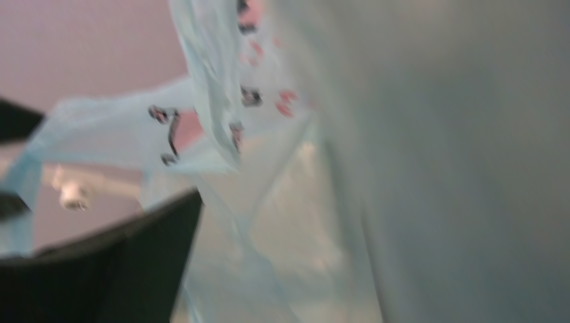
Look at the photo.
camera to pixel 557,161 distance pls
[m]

0.193 m

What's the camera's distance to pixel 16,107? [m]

0.200 m

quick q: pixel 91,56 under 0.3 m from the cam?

no

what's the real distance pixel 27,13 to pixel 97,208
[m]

0.321 m

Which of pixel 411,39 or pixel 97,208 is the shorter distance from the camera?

pixel 411,39

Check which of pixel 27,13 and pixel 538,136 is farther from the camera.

pixel 27,13

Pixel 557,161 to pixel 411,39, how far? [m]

0.170 m

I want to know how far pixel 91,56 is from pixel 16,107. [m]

0.383 m

